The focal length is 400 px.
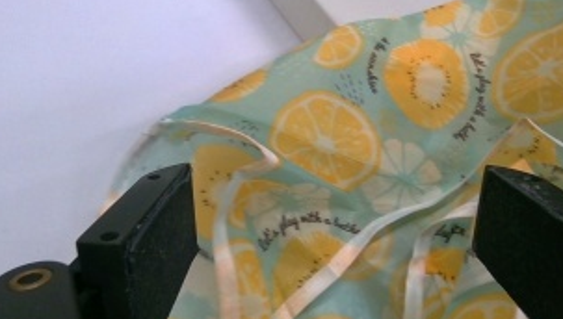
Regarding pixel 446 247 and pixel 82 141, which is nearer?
pixel 446 247

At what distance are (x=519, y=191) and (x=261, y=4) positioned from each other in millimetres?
227

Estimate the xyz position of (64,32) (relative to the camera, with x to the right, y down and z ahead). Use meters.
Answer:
(-0.117, -0.068, 0.224)

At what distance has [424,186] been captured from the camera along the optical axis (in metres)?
0.194

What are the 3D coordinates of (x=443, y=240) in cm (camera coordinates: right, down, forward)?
(7.1, 3.5, 17.2)

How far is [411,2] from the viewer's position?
1.040 ft

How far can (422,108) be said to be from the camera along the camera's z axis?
20.2 cm

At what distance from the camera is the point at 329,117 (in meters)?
0.185

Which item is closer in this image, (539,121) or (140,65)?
(539,121)

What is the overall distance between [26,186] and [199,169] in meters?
0.076

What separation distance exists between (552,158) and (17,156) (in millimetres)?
225

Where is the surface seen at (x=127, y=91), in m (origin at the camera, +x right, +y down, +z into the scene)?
(-0.079, -0.035, 0.213)

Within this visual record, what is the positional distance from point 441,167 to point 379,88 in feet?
0.164

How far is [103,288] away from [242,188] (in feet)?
0.314

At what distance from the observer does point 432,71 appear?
0.205 m

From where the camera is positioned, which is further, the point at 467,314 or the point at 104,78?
the point at 104,78

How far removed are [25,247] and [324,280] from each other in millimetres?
123

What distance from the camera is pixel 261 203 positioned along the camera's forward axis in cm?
17.1

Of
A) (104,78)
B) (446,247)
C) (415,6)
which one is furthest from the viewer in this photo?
(415,6)

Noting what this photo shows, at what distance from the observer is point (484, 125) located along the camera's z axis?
0.206 meters

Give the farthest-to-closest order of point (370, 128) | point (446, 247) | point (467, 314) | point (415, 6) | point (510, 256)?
point (415, 6) → point (370, 128) → point (446, 247) → point (467, 314) → point (510, 256)

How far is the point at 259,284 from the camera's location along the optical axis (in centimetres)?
15.7

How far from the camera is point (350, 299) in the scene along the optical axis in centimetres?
17.7
